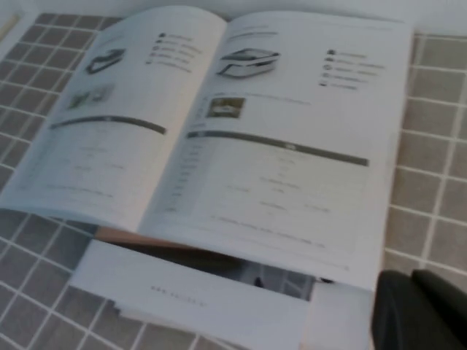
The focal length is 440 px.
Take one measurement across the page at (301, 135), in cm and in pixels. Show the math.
Physical size ≈ 20.5 cm
Edge pixels: (194, 110), (394, 158)
Apparent size = √((394 − 194)² + (158 − 110)²) = 206 px
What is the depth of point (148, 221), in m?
0.408
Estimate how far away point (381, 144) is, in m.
0.391
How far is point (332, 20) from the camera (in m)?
0.477
